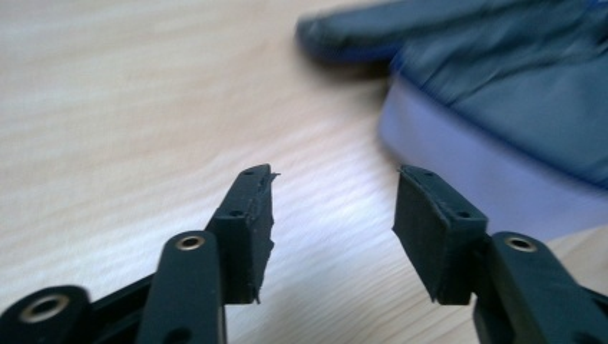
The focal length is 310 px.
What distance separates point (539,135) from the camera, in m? Maybe 0.17 metres.
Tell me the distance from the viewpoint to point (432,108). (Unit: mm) It's 138 millimetres away.
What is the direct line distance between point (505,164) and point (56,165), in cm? Just about 21 centimetres.
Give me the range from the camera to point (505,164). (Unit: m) Estimated at 0.12 metres.
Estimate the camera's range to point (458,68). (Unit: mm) It's roughly 198 millimetres from the lens.
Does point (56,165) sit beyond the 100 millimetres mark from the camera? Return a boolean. true
